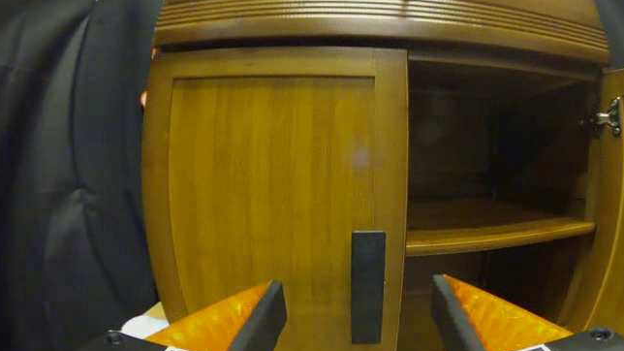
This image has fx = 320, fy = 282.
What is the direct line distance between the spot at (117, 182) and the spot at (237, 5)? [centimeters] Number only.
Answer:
83.6
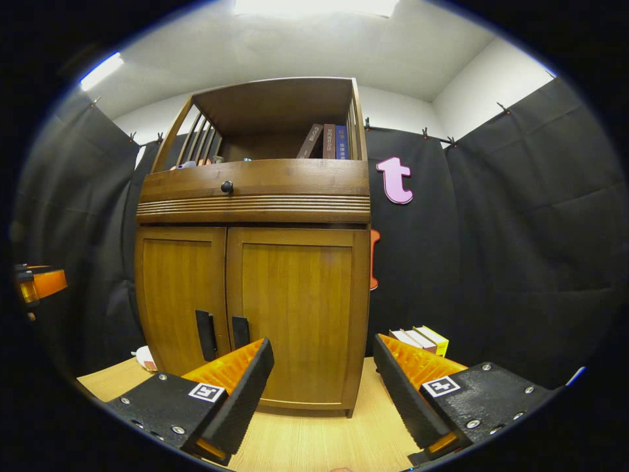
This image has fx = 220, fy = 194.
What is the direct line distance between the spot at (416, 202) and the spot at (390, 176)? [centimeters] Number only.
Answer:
20.7
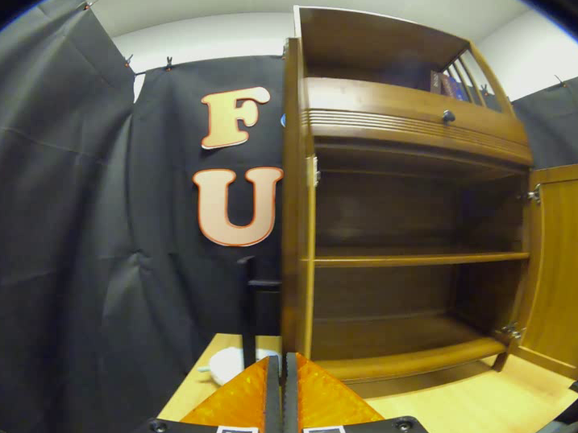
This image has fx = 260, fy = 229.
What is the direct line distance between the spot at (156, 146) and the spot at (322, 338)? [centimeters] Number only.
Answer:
99.1
